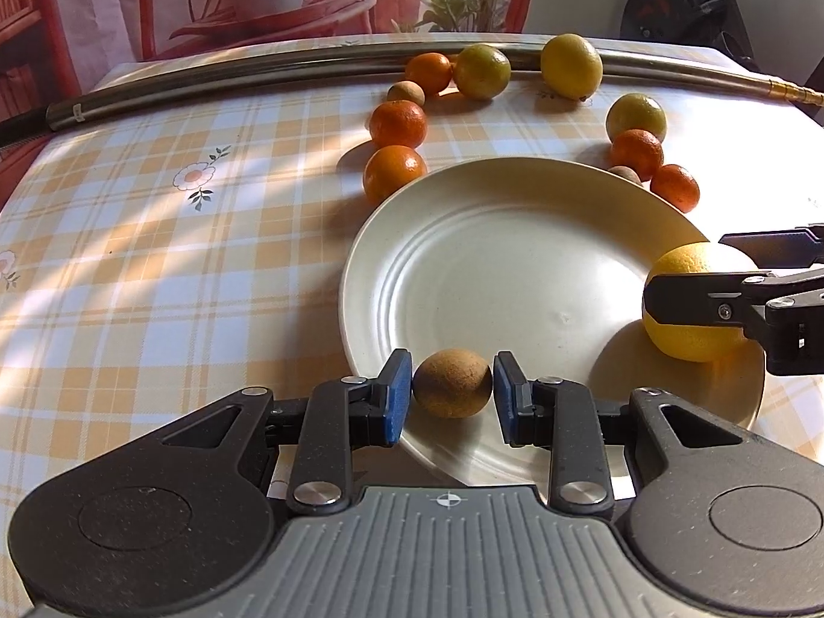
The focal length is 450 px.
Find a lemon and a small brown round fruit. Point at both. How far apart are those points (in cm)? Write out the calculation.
Lemon: pixel (571, 66), depth ≈ 34.8 cm
Small brown round fruit: pixel (452, 383), depth ≈ 13.9 cm
Difference across the image ≈ 22.3 cm
Depth difference = 34.8 - 13.9 = 20.9 cm
Straight-line distance = √(difference across the image² + depth difference²) = √(22.3² + 20.9²) = 30.6 cm
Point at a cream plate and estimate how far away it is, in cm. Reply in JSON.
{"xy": [489, 256], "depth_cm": 22.8}
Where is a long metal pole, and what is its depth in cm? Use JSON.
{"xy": [217, 75], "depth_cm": 33.6}
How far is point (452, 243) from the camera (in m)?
0.230
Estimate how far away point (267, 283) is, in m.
0.212
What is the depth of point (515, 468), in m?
0.150
